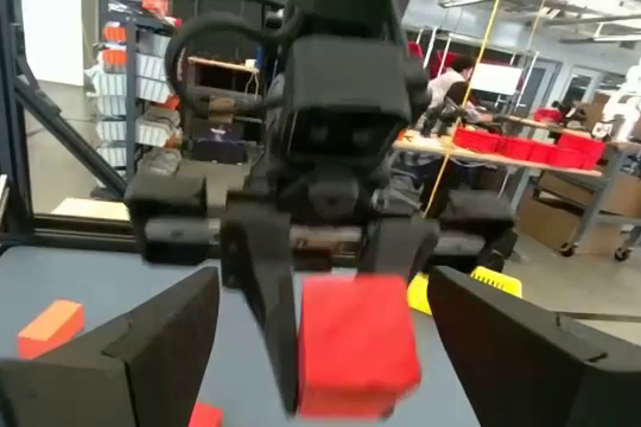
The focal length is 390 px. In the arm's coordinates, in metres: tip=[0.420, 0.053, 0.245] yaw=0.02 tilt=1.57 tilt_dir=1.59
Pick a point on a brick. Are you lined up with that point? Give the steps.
Brick: at (357, 342)
Where the gripper would land if lowered straight down: (323, 280)
Offset right in the picture ~ 0.009 m
Offset up in the picture ~ -0.014 m
Picture right, in the arm's axes = (cos(yaw), sin(yaw)) = (cos(0.02), sin(0.02)) = (1.000, 0.020)
Picture up, in the arm's axes = (-sin(yaw), cos(yaw)) = (-0.020, 1.000)
Move = offset right * picture right + offset up * picture up = 0.009 * (1.000, 0.020) + (-0.014) * (-0.020, 1.000) = (0.009, -0.014) m
Goal = tip + move = (0.420, 0.053) + (0.009, -0.014) = (0.429, 0.039) m
Length of the move = sqrt(0.009**2 + (-0.014)**2) = 0.017 m
Lined up (within 0.02 m)? 0.017 < 0.02, so yes
